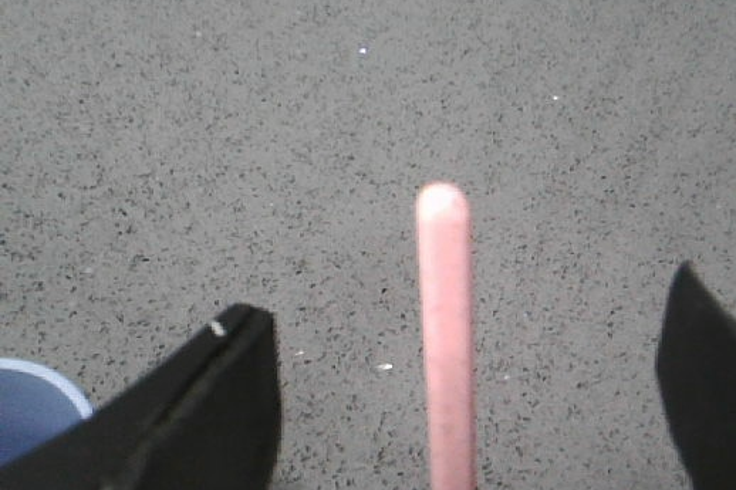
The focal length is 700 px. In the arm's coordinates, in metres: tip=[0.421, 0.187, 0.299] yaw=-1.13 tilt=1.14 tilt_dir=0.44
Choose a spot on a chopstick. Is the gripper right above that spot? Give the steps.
Chopstick: at (442, 330)
Going straight down, the gripper lands at: (468, 350)
Offset right in the image ≈ -0.004 m
Offset up in the image ≈ -0.005 m, ignoring height (the point only appears above the landing spot because of the viewpoint)
Image right, in the arm's axes = (cos(yaw), sin(yaw)) = (cos(-1.13), sin(-1.13)) = (0.427, -0.904)
Image up, in the arm's axes = (-sin(yaw), cos(yaw)) = (0.904, 0.427)
Move = offset right × image right + offset up × image up = -0.004 × (0.427, -0.904) + (-0.005) × (0.904, 0.427) = (-0.006, 0.001) m
Target = tip + move = (0.421, 0.187) + (-0.006, 0.001) = (0.415, 0.188) m
Length of the move = √((-0.006)² + 0.001²) = 0.006 m
Lined up (within 0.02 m)? 0.006 < 0.02, so yes
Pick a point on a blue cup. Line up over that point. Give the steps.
Blue cup: at (31, 405)
Going straight down, the gripper lands at: (468, 350)
Offset right in the image ≈ -0.119 m
Offset up in the image ≈ 0.029 m, ignoring height (the point only appears below the landing spot because of the viewpoint)
Image right, in the arm's axes = (cos(yaw), sin(yaw)) = (cos(-1.13), sin(-1.13)) = (0.427, -0.904)
Image up, in the arm's axes = (-sin(yaw), cos(yaw)) = (0.904, 0.427)
Move = offset right × image right + offset up × image up = -0.119 × (0.427, -0.904) + 0.029 × (0.904, 0.427) = (-0.025, 0.120) m
Target = tip + move = (0.421, 0.187) + (-0.025, 0.120) = (0.396, 0.307) m
Length of the move = √((-0.025)² + 0.120²) = 0.123 m
Lined up to begin with (within 0.02 m)? 0.123 ≥ 0.02, so no
